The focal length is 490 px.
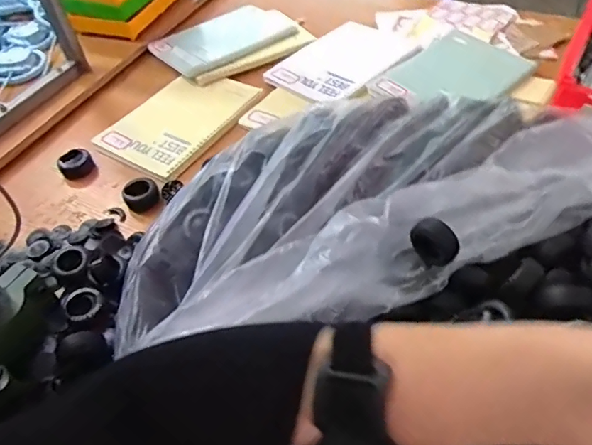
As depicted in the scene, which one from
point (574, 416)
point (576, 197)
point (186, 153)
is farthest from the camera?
point (186, 153)

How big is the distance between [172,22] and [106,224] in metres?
0.547

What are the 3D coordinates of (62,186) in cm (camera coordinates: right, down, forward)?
(-33.9, -5.2, 71.9)

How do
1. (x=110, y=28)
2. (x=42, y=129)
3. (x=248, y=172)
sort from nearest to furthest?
(x=248, y=172) < (x=42, y=129) < (x=110, y=28)

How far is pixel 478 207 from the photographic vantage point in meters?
0.491

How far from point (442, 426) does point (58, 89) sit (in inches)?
33.93

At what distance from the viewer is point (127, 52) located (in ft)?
3.207

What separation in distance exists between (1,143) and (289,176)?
53.4 centimetres

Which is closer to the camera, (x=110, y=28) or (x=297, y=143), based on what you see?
(x=297, y=143)

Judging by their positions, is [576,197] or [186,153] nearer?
[576,197]

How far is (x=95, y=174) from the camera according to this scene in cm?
73.8

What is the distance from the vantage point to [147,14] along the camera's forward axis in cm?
96.4

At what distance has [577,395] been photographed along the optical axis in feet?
0.619

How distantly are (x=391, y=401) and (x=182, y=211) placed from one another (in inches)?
15.65

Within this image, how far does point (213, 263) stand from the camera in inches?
18.79

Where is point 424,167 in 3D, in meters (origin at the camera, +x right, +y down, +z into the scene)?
(0.146, -0.063, 0.563)

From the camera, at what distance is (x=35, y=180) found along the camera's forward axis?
0.733 meters

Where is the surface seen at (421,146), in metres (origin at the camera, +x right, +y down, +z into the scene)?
(0.148, -0.089, 0.579)

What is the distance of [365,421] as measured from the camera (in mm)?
222

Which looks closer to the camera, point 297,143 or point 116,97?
point 297,143

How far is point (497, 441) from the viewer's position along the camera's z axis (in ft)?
0.696

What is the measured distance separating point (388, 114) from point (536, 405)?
0.486 meters

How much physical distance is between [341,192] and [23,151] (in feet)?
1.853
